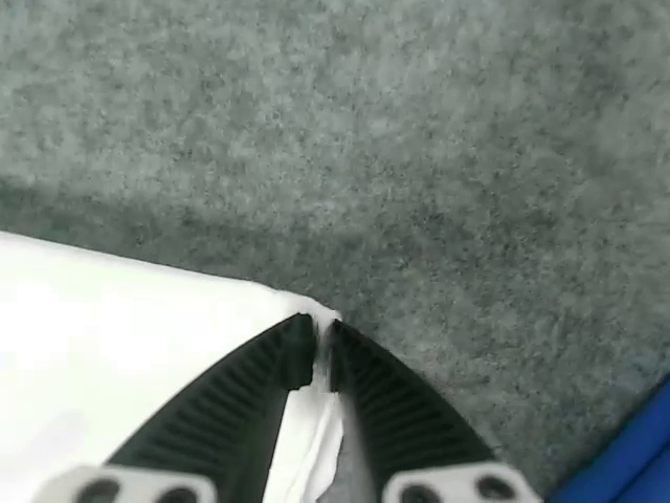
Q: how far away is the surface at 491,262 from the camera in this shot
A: Roughly 6.6 inches from the viewpoint.
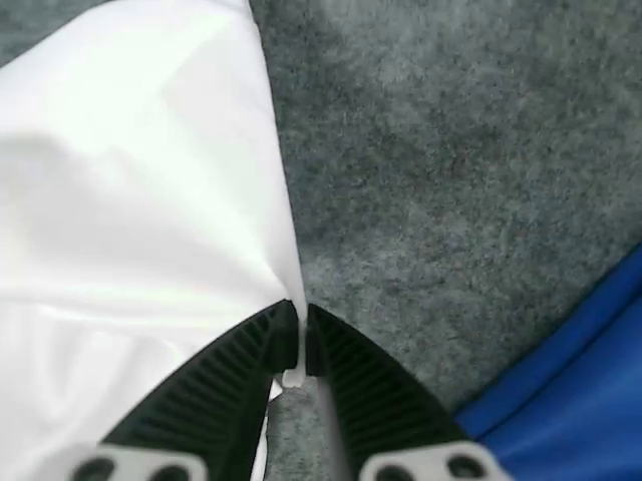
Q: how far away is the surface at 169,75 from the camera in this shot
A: Roughly 6.0 inches from the viewpoint.
